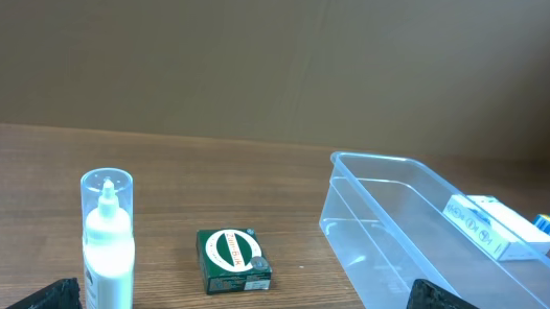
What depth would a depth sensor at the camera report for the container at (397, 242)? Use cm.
28.0
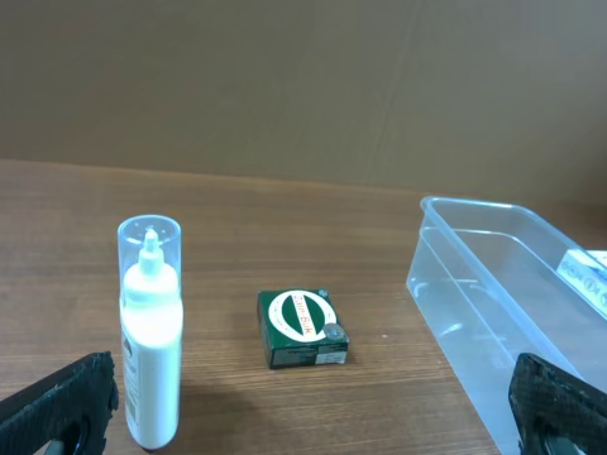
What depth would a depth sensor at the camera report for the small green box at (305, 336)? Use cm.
31.8
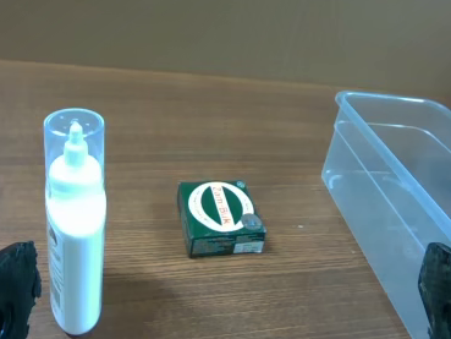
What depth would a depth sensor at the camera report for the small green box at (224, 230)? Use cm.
31.5
